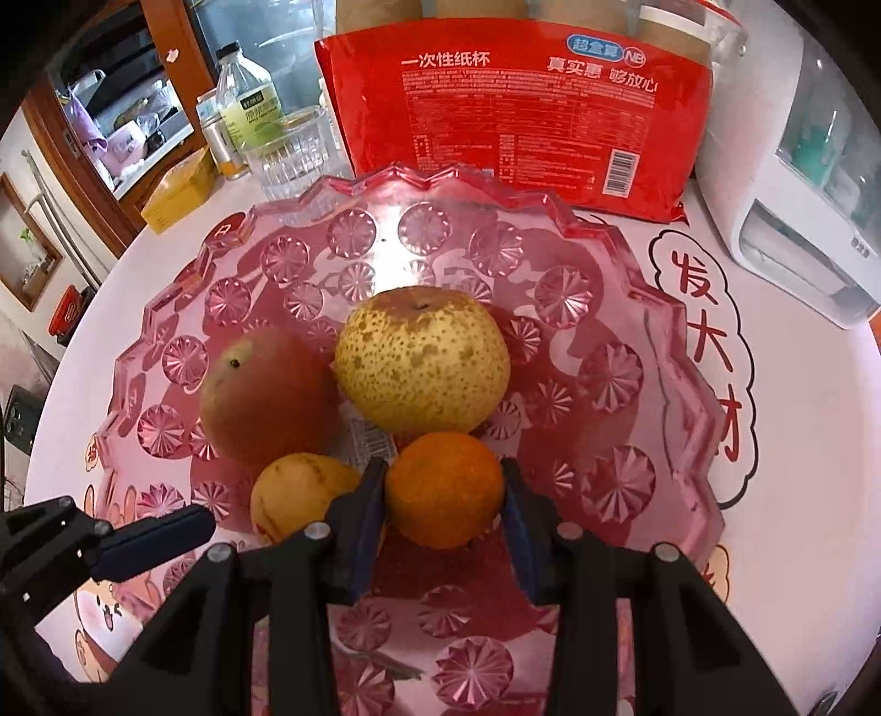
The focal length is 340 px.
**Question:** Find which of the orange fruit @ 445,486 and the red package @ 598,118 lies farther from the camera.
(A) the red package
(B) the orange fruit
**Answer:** A

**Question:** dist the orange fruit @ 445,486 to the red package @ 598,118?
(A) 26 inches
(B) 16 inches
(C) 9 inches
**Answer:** C

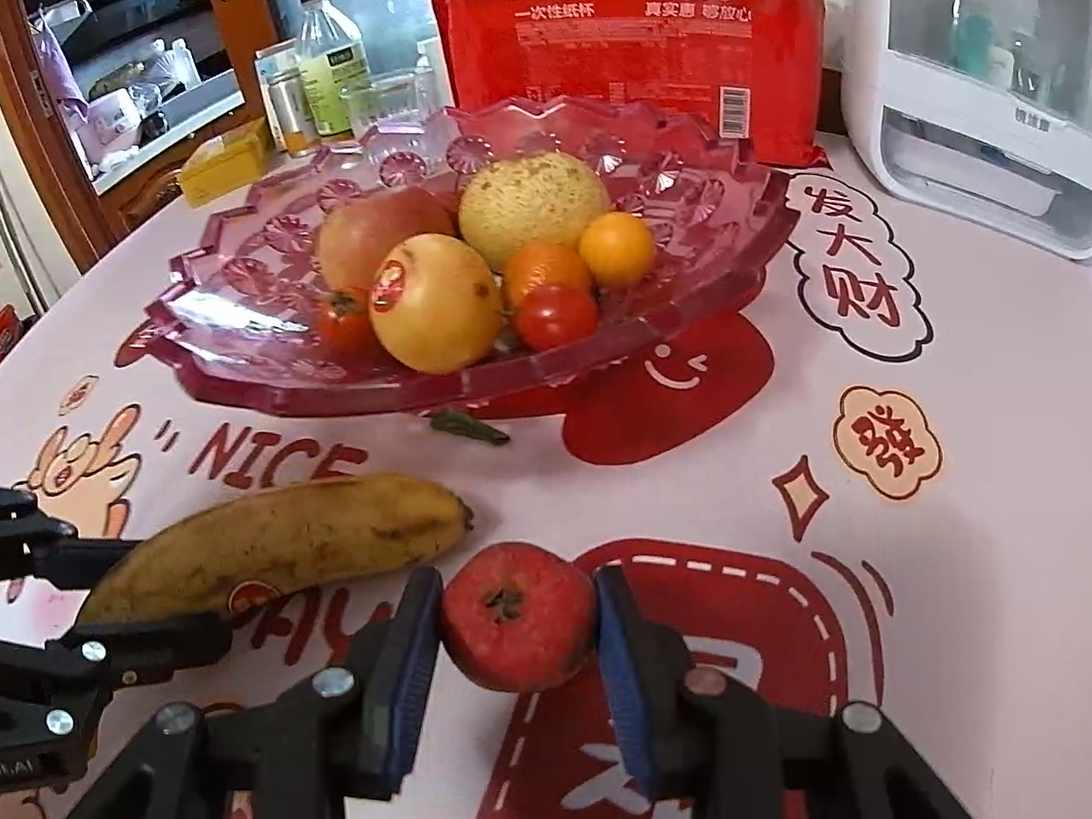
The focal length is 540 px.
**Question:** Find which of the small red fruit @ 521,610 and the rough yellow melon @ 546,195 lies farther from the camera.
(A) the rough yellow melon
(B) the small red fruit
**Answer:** A

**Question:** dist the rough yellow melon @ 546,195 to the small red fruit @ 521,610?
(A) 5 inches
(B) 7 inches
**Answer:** B

